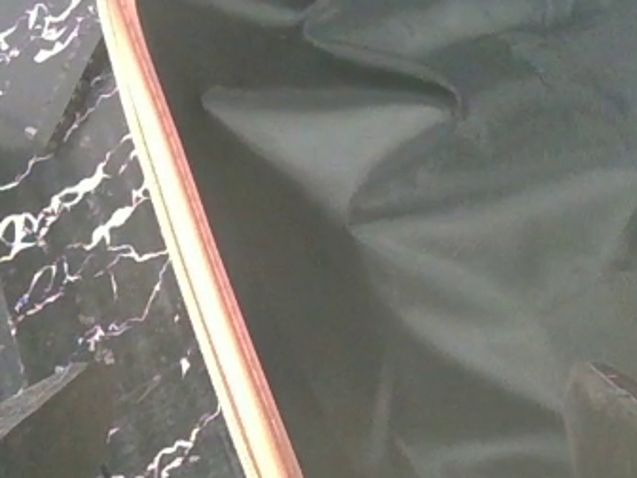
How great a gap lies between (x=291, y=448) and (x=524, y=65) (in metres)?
0.182

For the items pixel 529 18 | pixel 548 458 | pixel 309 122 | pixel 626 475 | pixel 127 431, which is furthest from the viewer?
pixel 127 431

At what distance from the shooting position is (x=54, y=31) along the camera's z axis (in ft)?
1.708

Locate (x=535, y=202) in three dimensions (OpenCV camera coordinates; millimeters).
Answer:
(83, -14, 311)

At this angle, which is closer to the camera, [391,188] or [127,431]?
[391,188]

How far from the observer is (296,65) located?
15.15 inches

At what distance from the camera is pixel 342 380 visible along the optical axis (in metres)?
0.300

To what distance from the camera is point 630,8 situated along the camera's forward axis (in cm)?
31.1

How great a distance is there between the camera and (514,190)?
0.317 meters

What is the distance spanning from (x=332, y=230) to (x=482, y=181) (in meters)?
0.064

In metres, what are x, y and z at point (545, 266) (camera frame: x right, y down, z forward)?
(0.084, 0.010, 0.302)

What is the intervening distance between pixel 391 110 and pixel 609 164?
9.8 cm

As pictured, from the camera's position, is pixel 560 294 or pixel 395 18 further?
pixel 395 18

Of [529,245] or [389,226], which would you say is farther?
[389,226]

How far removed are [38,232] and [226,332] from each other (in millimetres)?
258

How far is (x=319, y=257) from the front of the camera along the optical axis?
0.332m

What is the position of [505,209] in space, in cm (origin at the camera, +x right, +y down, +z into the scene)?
(7.3, -1.1, 31.7)

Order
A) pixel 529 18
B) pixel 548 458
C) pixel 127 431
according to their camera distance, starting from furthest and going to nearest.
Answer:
1. pixel 127 431
2. pixel 529 18
3. pixel 548 458

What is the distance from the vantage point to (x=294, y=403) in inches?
10.48

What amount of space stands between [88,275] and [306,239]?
0.546 ft

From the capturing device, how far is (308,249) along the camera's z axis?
33.2cm

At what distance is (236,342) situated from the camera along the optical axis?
10.13 inches

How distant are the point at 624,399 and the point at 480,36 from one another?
9.97 inches
